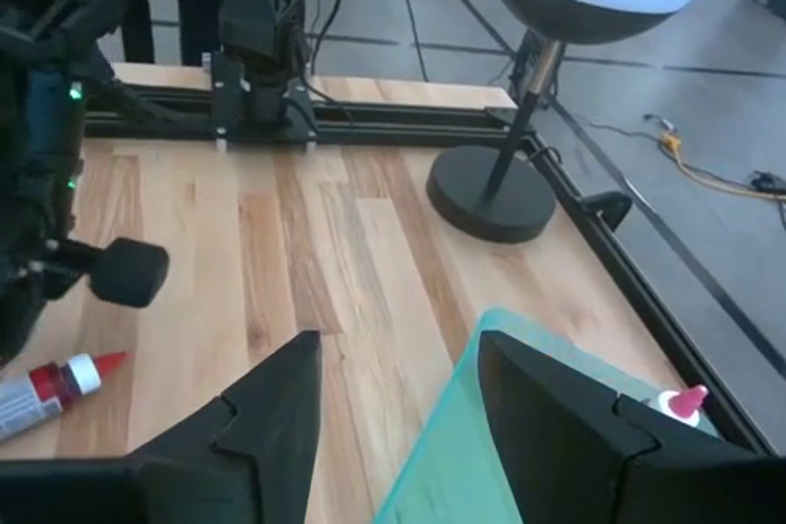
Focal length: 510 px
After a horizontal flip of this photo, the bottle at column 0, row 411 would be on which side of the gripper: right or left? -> Right
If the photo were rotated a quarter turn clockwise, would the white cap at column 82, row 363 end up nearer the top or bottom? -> Top
